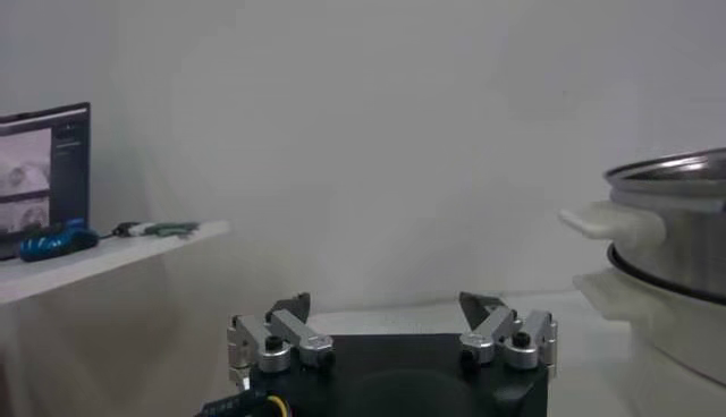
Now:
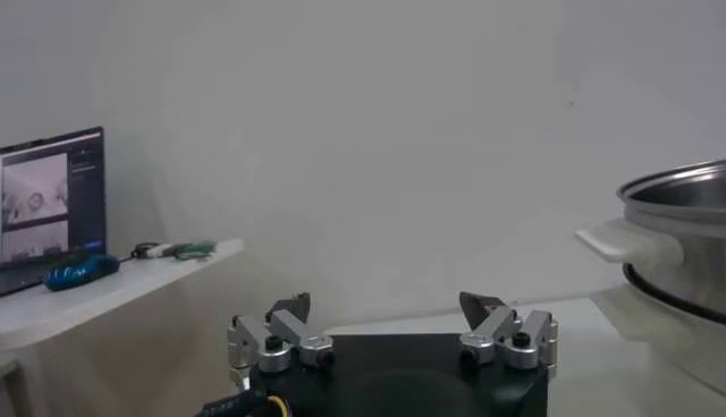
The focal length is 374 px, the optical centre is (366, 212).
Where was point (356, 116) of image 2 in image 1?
[348, 101]
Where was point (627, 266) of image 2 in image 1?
[612, 250]
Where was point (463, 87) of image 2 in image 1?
[456, 75]
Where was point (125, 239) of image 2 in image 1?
[110, 221]
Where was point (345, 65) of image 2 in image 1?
[339, 49]
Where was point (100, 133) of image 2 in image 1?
[86, 109]
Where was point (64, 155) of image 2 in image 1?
[48, 130]
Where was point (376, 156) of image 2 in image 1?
[366, 143]
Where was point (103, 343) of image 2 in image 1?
[84, 326]
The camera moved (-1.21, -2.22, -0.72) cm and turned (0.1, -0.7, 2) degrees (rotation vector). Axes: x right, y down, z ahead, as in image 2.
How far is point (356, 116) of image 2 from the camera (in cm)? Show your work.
Match in image 1: (348, 101)
Lens distortion: small
Without the rotation = (348, 101) rotated by (-0.1, 0.7, -2) degrees = (349, 102)
Parallax in y = 102 - 116 = -14 px
Pixels from centre = 102 - 212 = -110 px
Depth = (focal length * move down - pixels from centre * move ahead) / parallax = (374 * (-2.22) - (-110) * (-0.72)) / (-14) = (-830.28 - 79.2) / (-14) = -909.48 / (-14) = 65.0 cm
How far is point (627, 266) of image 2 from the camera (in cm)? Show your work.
Match in image 1: (612, 250)
Lens distortion: small
Without the rotation = (612, 250) rotated by (-0.1, 0.7, -2) degrees = (620, 242)
Parallax in y = 242 - 266 = -24 px
Pixels from centre = 242 - 212 = 30 px
Depth = (focal length * move down - pixels from centre * move ahead) / parallax = (374 * (-2.22) - 30 * (-0.72)) / (-24) = (-830.28 - (-21.6)) / (-24) = -808.68 / (-24) = 33.7 cm
